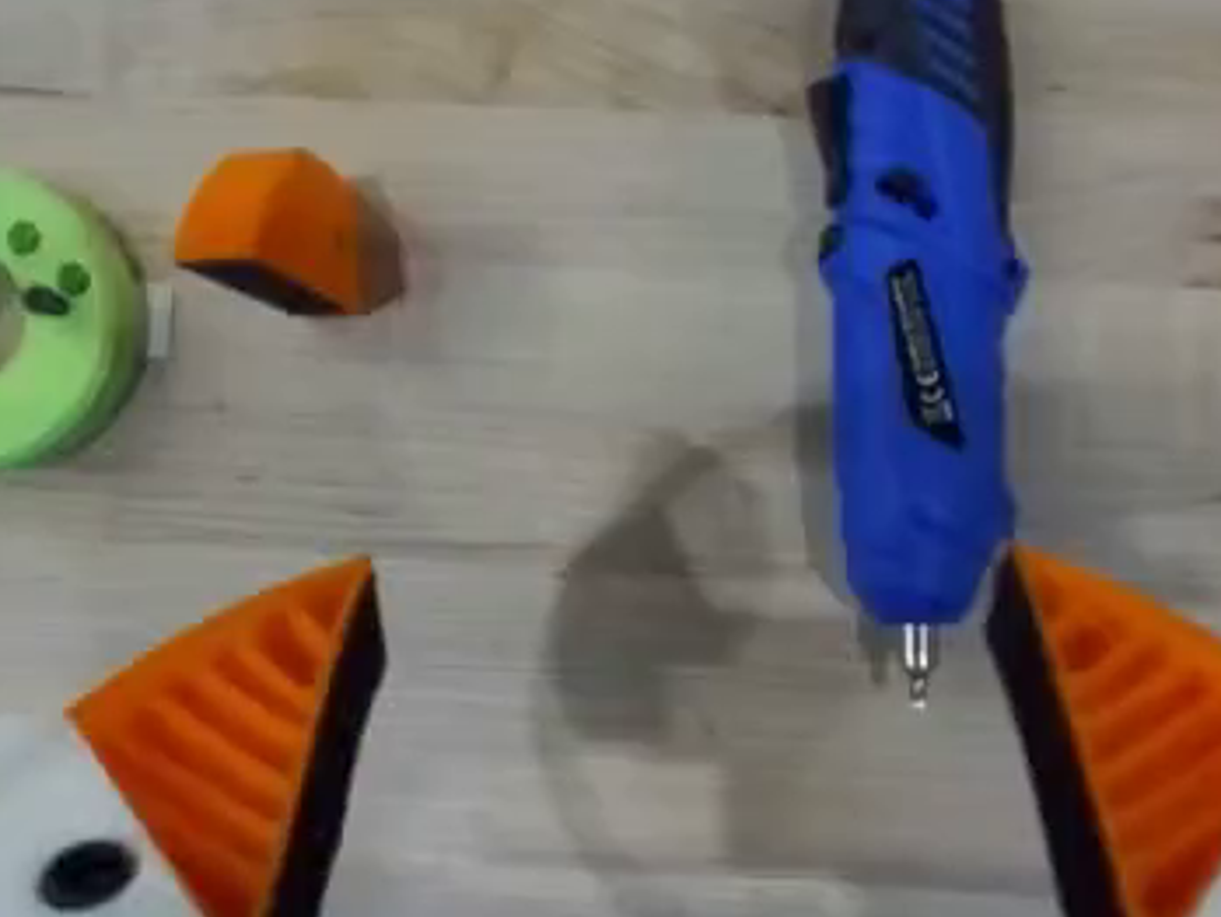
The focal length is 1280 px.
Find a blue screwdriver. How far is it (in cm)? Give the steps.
Location: (911, 103)
Opposite edges: (834, 317), (1019, 304)
Size in pixels = √((1019 − 834)² + (317 − 304)²) = 185 px
Physical size ≈ 5.0 cm
Depth = focal length × physical size ÷ size in pixels = 1280 × 5.0 ÷ 185 = 34.6 cm
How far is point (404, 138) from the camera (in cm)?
38.5
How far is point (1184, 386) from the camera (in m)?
0.373
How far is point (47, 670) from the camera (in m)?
0.394
